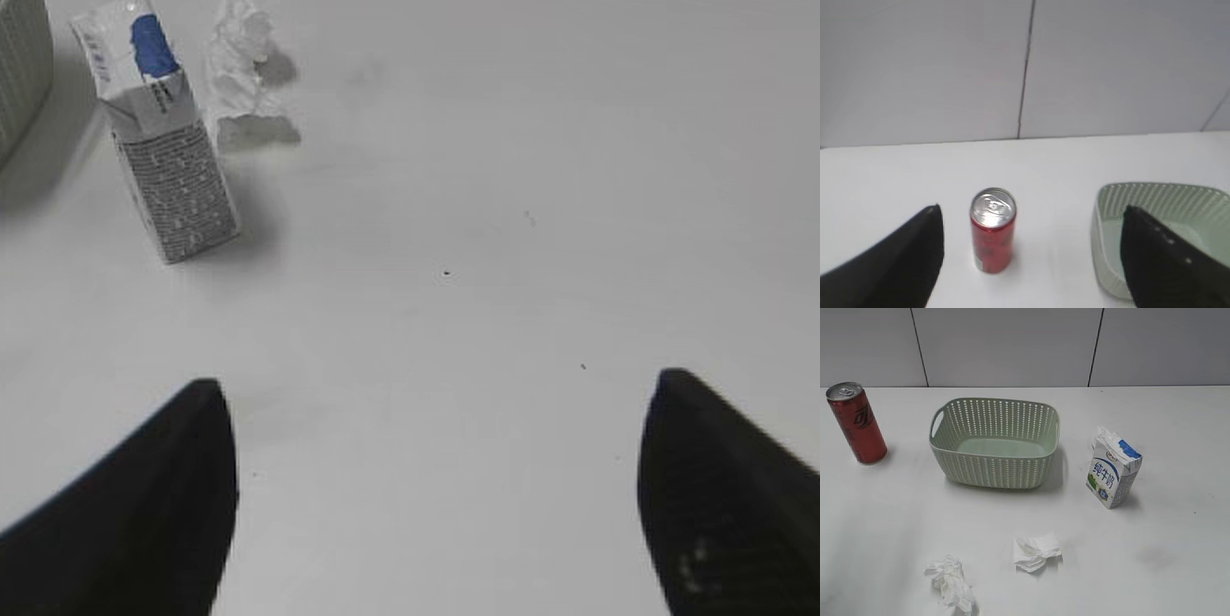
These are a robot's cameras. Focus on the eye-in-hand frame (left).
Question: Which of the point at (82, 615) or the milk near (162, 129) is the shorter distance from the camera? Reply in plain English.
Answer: Of the point at (82, 615) and the milk near (162, 129), the lower depth value goes to the point at (82, 615).

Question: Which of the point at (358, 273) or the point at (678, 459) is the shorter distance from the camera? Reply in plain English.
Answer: Of the point at (358, 273) and the point at (678, 459), the lower depth value goes to the point at (678, 459).

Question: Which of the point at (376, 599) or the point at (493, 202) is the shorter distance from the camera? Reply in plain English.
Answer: Of the point at (376, 599) and the point at (493, 202), the lower depth value goes to the point at (376, 599).

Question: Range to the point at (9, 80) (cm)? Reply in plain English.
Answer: Relative to the camera, the point at (9, 80) sits at a depth of 42.3 centimetres.

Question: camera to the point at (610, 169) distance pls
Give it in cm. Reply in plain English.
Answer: The depth of the point at (610, 169) is 42.7 centimetres.

